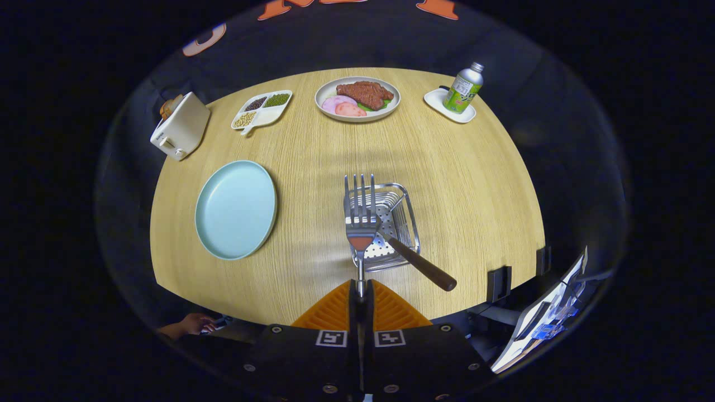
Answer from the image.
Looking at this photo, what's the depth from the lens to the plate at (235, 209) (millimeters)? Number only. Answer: 298
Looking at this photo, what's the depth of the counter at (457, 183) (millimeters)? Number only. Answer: 323
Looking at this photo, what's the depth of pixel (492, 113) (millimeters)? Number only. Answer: 408
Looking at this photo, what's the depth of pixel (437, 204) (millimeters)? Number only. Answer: 310
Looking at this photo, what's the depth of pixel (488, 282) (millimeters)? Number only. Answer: 266
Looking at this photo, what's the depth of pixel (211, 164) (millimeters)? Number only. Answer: 337
